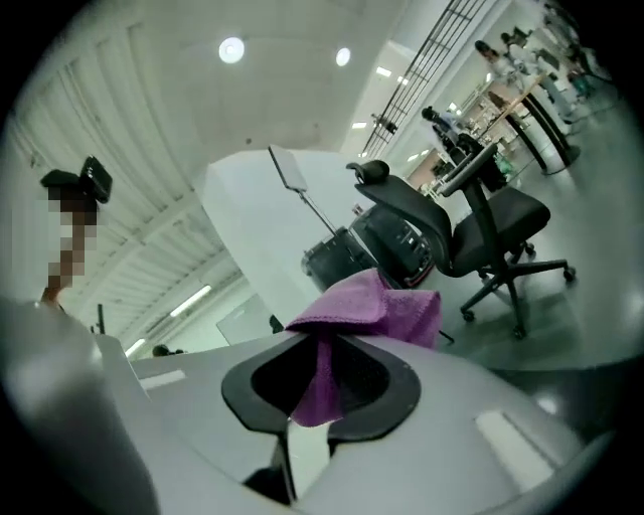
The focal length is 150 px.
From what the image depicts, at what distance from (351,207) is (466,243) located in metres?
1.818

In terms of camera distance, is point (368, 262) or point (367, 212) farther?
point (367, 212)

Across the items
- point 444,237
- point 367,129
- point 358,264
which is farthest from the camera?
point 367,129

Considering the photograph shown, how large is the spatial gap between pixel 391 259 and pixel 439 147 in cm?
423.9

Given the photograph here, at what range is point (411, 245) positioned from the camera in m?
1.627

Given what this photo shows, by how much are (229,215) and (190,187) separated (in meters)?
1.081

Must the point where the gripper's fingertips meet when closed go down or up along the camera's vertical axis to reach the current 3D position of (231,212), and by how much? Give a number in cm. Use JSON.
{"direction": "up", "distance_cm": 38.7}

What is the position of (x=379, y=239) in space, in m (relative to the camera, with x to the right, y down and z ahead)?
(0.632, -0.170, 1.678)

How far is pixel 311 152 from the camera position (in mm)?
2830

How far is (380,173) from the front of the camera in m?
0.790

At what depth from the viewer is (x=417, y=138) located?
3497 millimetres

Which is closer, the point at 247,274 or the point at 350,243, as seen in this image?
the point at 247,274

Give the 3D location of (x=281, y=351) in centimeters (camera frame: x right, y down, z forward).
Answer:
(-2.3, 5.1, 7.1)

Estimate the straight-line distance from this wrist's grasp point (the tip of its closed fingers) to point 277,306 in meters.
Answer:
0.934

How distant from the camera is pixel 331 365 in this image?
0.316ft

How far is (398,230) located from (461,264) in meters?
1.245

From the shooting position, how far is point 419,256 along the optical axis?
5.241 ft

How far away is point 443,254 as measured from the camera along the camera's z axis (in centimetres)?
54.3

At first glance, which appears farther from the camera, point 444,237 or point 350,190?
point 350,190

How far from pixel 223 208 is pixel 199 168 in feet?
2.121

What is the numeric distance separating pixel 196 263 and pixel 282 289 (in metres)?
2.794

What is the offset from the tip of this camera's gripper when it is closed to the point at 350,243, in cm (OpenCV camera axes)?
(24.5, -15.1, 125.7)

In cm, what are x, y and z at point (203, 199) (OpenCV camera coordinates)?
(-102.8, -47.0, 105.7)

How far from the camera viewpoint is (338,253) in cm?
130.6

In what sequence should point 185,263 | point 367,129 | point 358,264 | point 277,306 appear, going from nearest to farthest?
point 277,306
point 358,264
point 185,263
point 367,129

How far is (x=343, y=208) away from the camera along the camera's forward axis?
2165 mm

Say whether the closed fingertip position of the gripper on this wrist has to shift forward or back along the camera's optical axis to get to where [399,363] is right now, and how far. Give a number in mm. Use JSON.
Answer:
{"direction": "back", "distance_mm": 46}
